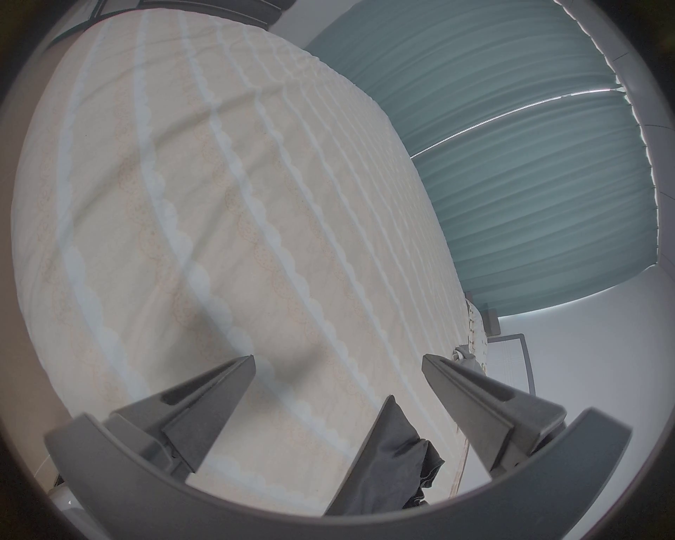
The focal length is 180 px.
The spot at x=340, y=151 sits 0.308 m from the camera.
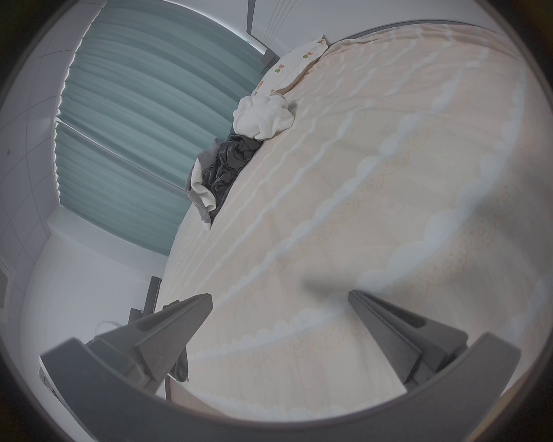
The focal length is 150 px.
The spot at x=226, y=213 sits 0.368 m from the camera.
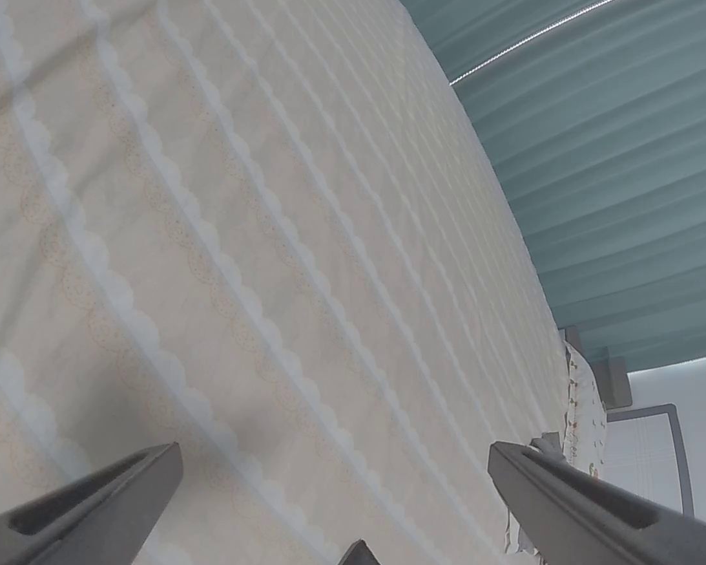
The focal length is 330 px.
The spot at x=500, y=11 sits 1.105 m from the camera.
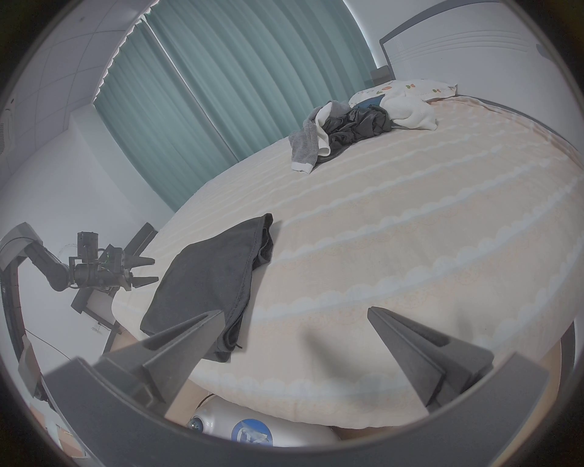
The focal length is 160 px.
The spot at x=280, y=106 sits 1.272 m from the camera.
